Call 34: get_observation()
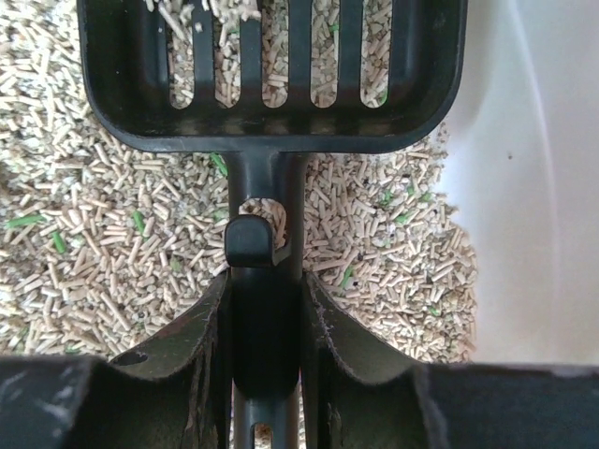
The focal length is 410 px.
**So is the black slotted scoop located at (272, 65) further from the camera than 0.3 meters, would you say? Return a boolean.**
False

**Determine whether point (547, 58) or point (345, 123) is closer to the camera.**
point (345, 123)

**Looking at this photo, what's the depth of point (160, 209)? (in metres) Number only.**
0.143

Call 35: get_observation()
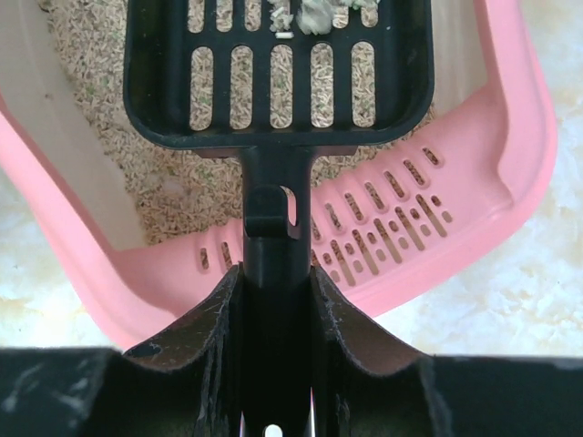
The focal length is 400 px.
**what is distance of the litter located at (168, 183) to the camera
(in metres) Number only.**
0.292

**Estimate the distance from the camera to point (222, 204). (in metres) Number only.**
0.289

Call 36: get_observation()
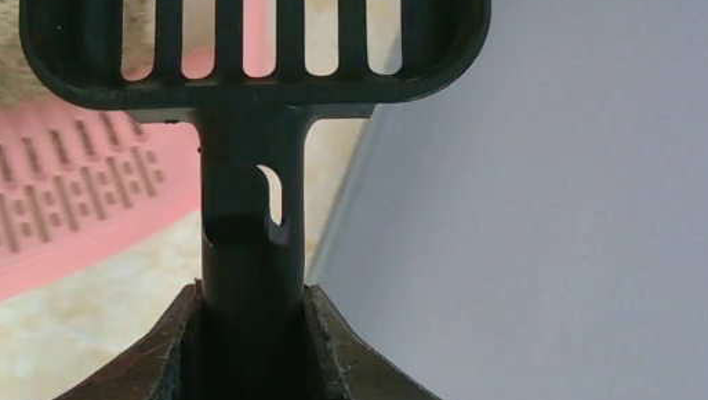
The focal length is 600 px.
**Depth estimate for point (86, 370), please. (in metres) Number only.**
0.368

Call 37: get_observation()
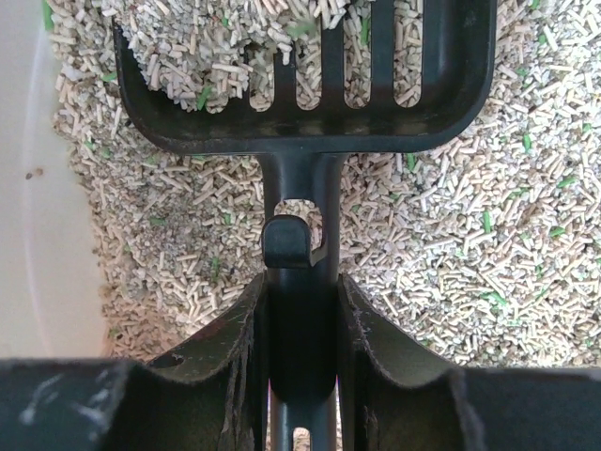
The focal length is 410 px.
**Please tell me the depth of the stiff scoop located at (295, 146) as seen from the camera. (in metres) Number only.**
0.113

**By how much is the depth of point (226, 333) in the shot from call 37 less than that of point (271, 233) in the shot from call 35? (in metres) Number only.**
0.025

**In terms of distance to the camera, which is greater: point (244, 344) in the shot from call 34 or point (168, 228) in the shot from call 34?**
point (168, 228) in the shot from call 34

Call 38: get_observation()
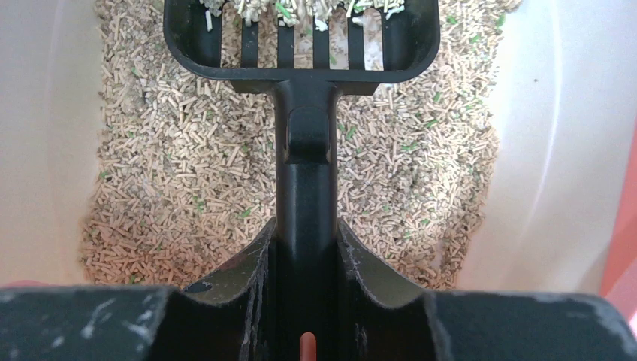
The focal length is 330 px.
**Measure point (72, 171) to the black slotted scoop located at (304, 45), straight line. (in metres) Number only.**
0.137

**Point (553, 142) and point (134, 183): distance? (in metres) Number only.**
0.246

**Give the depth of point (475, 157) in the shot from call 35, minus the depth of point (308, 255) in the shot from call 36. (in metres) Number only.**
-0.299

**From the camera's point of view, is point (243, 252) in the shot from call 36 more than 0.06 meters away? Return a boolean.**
True

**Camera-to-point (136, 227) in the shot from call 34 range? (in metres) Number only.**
0.143

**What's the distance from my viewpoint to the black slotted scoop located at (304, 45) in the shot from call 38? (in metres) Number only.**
0.133

